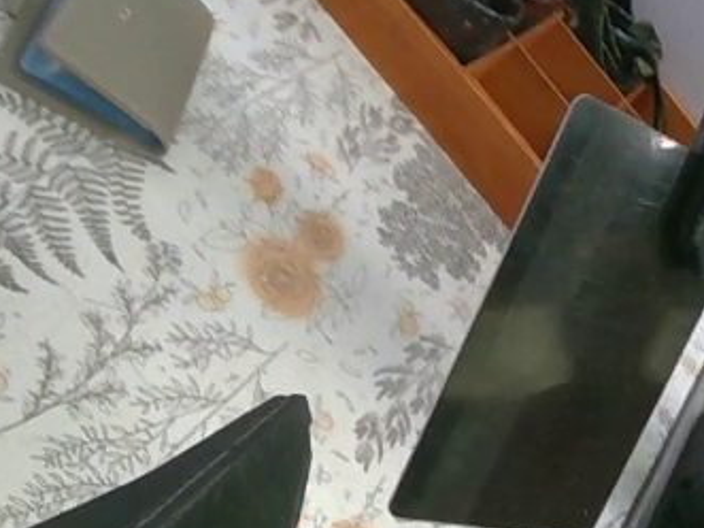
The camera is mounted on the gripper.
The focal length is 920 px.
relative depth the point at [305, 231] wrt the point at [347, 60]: -0.099 metres
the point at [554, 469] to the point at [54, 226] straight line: 0.294 metres
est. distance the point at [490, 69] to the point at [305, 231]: 0.222 metres
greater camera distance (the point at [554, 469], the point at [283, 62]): The point at [283, 62]
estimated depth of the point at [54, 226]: 0.417 metres
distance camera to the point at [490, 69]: 0.643 metres
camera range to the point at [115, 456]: 0.378 metres
